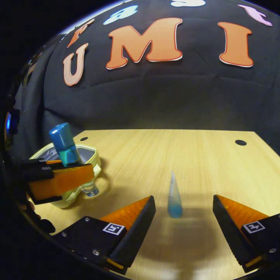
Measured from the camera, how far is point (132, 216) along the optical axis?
0.332 ft

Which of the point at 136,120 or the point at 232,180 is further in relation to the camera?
the point at 136,120

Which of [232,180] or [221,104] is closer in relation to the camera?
[232,180]

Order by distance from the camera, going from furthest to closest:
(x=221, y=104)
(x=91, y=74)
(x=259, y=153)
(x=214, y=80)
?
(x=91, y=74) → (x=221, y=104) → (x=214, y=80) → (x=259, y=153)

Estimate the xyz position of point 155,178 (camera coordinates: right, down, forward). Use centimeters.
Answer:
(4.1, 12.8, 35.8)

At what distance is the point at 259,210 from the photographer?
0.469 feet

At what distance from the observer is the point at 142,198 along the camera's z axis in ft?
0.97

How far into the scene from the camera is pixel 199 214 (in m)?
0.21

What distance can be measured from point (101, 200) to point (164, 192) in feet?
0.60

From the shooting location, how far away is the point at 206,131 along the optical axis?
1.886 feet

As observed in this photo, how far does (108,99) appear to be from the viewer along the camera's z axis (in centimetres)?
65.5

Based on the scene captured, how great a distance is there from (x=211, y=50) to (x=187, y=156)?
523mm

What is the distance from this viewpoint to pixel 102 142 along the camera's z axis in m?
0.66

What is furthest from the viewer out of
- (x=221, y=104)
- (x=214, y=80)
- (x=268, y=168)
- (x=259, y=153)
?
(x=221, y=104)

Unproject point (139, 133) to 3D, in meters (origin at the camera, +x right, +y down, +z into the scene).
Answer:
(-0.006, -0.039, 0.681)

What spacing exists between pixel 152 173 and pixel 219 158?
245mm

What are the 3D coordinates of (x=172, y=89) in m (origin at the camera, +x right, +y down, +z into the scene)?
(0.133, -0.261, 0.519)

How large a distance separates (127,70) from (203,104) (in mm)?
407

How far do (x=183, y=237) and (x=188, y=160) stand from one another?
290mm

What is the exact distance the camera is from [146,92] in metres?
0.57

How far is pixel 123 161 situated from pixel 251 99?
66.0cm

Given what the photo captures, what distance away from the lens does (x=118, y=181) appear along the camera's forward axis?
0.37m
